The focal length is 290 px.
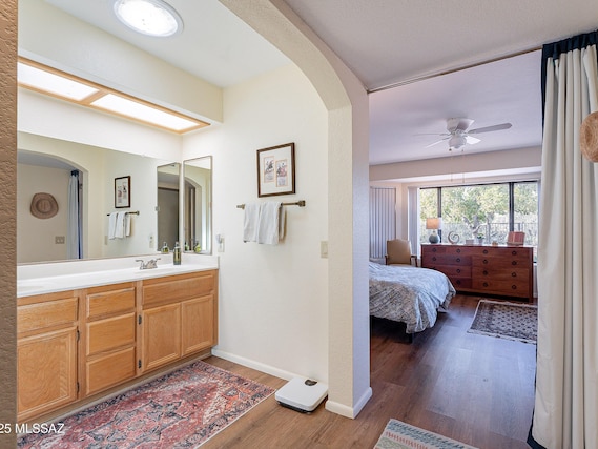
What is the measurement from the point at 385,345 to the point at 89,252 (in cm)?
300

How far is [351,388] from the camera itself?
1.97m

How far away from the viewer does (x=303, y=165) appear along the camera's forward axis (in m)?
2.35

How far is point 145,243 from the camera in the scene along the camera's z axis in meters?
3.03

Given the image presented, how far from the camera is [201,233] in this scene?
122 inches

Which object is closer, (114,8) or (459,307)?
(114,8)

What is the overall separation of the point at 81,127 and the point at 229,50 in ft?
4.69

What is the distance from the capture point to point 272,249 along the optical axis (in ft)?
8.34

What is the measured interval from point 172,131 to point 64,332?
2076 mm

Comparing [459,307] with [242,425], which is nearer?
[242,425]

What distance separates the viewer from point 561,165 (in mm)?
1556

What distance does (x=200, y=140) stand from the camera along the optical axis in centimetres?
310

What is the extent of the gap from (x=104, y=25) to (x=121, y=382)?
252cm

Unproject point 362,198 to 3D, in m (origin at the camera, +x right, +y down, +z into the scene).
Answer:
(0.46, -0.19, 2.12)

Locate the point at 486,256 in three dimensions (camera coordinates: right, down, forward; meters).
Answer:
(3.36, 0.57, 5.16)

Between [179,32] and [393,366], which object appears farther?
[393,366]

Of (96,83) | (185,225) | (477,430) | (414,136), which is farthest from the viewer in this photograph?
(414,136)

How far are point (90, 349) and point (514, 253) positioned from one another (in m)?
5.88

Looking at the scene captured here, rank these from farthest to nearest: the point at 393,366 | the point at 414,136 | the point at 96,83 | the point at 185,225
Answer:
the point at 414,136, the point at 185,225, the point at 393,366, the point at 96,83

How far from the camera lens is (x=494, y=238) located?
18.3 ft

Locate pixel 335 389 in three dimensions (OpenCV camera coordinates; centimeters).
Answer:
(26, 114, 203)

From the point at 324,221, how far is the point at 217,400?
1534 millimetres

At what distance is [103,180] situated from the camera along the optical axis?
274 centimetres
